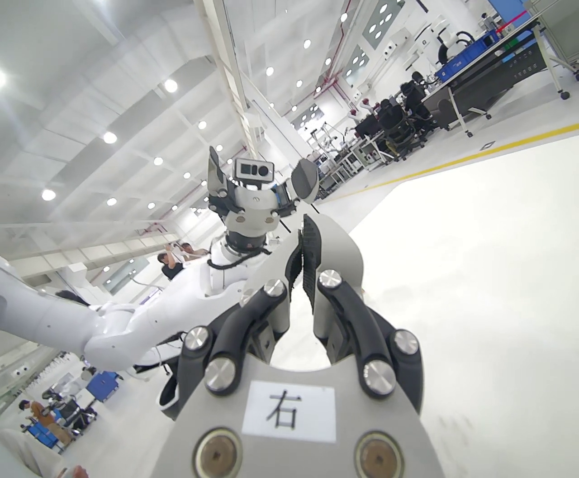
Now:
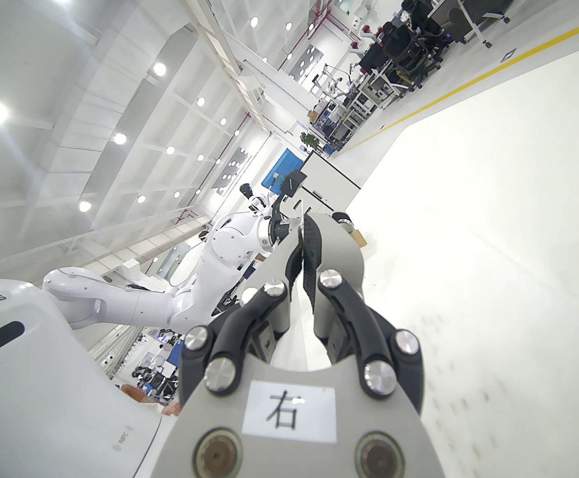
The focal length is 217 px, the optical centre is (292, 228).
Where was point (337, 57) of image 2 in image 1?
[336, 119]
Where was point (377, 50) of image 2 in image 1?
[372, 120]
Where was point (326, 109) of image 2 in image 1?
[318, 160]
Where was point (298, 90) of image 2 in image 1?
[296, 138]
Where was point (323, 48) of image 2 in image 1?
[325, 109]
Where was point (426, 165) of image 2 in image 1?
[431, 221]
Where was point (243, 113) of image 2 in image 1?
[240, 146]
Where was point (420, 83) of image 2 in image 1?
[404, 155]
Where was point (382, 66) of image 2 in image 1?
[374, 135]
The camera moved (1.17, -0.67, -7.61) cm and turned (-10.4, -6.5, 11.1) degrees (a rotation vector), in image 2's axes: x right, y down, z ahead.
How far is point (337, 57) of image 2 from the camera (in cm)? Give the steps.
In image 1: (336, 119)
Lens distortion: too large to triangulate
Depth ~ 582.5 cm
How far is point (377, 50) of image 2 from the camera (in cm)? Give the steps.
In image 1: (372, 120)
Lens distortion: too large to triangulate
Depth ~ 370.3 cm
